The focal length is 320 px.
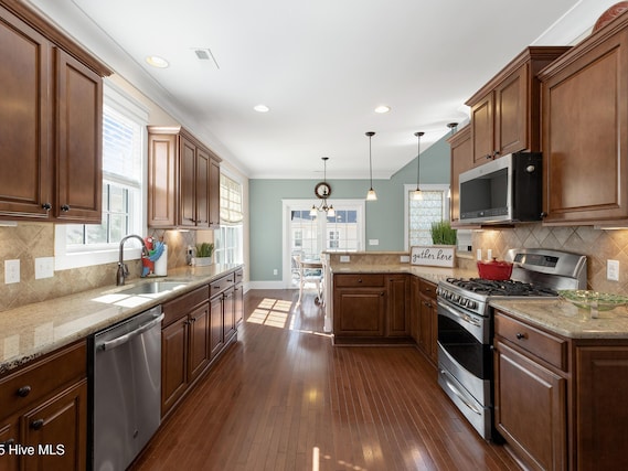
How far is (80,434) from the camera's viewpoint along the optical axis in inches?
54.6

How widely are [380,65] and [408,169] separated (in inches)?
202

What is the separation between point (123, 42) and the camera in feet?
8.09

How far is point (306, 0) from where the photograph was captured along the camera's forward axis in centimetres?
201

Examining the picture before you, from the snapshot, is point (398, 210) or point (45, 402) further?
point (398, 210)

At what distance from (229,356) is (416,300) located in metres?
2.07

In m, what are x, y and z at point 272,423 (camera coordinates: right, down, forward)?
(-0.29, 1.29, 2.23)

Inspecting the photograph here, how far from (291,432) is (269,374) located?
35.8 inches

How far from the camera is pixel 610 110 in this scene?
155 cm

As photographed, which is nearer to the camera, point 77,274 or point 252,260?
point 77,274

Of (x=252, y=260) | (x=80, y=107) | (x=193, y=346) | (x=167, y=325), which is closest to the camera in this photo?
(x=80, y=107)

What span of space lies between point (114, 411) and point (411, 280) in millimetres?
2863

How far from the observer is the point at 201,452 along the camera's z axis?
1.94 meters

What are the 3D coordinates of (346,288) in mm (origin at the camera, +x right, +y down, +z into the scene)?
(363, 597, 3652)

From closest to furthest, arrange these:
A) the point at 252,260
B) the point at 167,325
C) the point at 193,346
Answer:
the point at 167,325 → the point at 193,346 → the point at 252,260

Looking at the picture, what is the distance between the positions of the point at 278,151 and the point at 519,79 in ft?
13.6

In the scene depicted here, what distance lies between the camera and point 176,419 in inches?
89.5

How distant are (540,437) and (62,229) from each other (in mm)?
2959

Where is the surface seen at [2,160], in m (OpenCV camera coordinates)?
(-1.30, -0.31, 1.37)

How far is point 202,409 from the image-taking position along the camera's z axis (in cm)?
241

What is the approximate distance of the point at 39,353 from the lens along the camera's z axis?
45.6 inches

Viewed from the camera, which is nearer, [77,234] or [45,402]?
[45,402]

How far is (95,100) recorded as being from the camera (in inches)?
77.0
